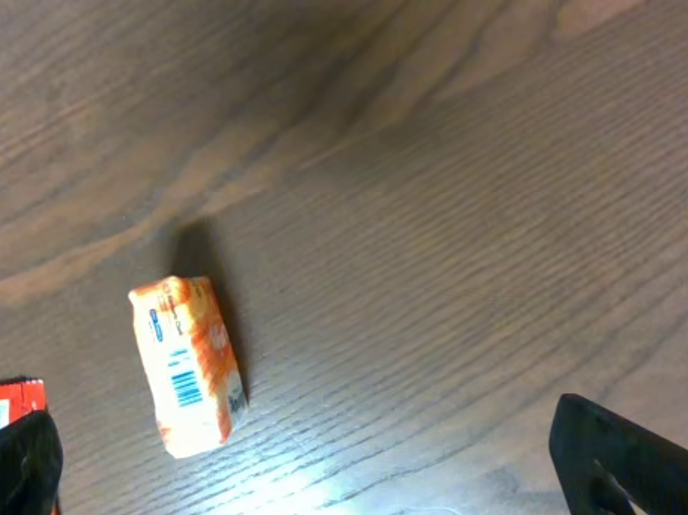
the red packet at x=14, y=398 vs the small orange tissue pack at x=190, y=365 closer to fingers:
The small orange tissue pack.
